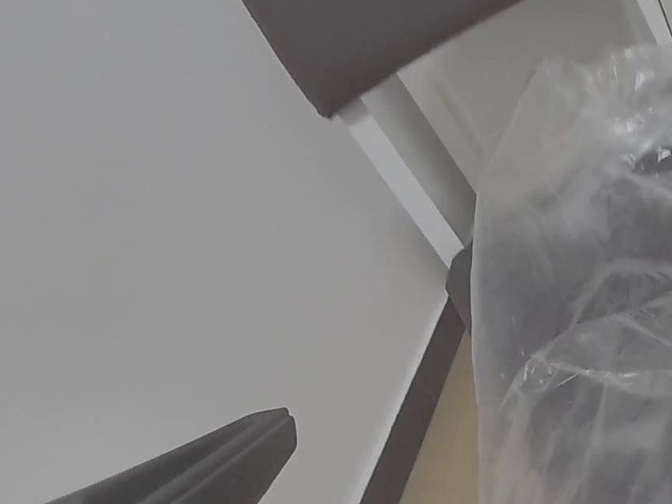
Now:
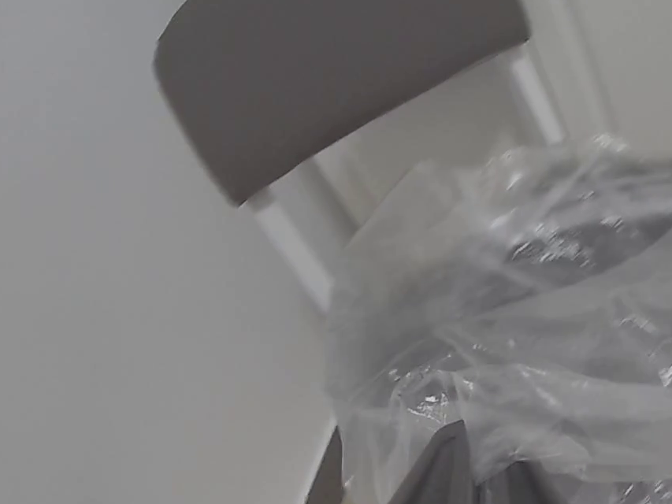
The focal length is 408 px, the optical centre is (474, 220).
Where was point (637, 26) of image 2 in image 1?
out of view
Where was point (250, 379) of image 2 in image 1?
[337, 310]
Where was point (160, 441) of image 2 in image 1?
[245, 373]
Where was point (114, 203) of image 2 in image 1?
[196, 136]
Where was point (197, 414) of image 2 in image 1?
[283, 346]
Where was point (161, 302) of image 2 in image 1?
[247, 234]
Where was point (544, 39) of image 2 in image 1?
out of view
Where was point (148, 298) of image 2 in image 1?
[234, 230]
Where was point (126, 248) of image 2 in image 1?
[210, 180]
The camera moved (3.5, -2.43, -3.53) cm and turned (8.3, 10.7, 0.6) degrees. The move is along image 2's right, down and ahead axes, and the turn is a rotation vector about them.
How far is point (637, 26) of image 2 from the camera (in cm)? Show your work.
In image 1: out of view, so can't triangulate
Depth ≈ 48.4 cm
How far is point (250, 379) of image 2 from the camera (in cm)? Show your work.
In image 1: (337, 310)
Lens distortion: too large to triangulate
Depth ≈ 64.8 cm
